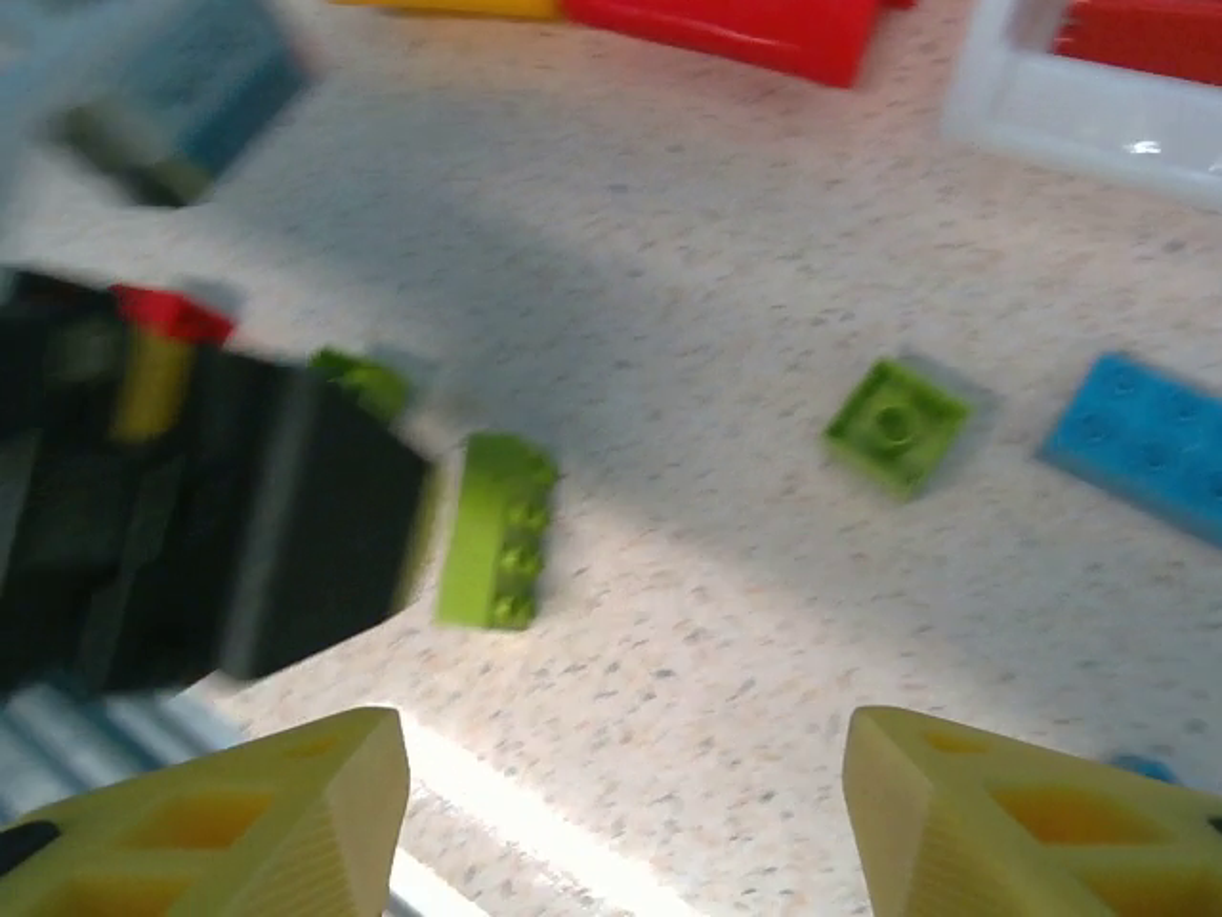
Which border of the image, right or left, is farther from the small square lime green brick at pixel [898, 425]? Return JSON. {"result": "left"}
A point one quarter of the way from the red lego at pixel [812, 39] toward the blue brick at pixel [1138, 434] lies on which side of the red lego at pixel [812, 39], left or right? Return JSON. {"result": "right"}
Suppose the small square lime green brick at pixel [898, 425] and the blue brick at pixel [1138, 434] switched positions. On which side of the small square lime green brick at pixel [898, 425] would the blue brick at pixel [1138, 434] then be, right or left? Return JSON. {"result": "left"}
